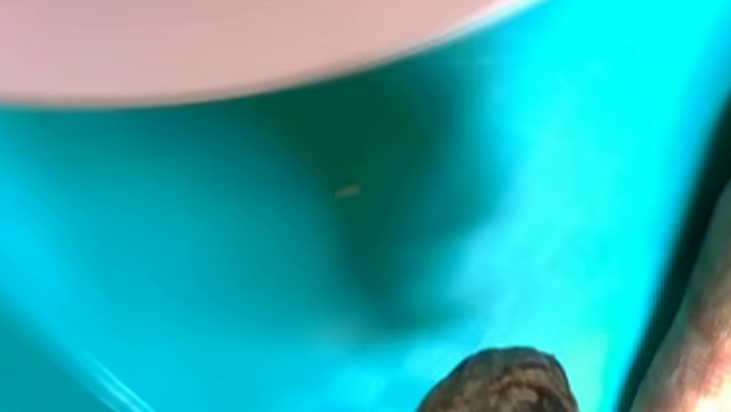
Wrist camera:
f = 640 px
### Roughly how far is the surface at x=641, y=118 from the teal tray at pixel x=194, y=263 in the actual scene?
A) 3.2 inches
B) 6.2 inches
A

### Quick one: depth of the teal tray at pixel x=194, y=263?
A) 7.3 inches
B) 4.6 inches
B

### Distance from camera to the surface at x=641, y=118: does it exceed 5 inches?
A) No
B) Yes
A

